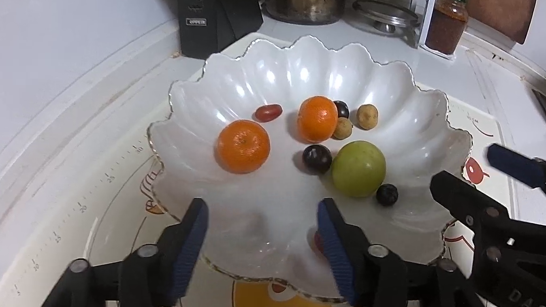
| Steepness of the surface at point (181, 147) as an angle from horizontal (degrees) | 59 |
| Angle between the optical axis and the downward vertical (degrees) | 40 |
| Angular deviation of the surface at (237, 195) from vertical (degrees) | 77 |
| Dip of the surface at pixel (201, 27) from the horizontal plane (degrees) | 83 |
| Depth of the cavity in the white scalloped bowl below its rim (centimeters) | 6.1 |
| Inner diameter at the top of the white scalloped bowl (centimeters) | 26.9 |
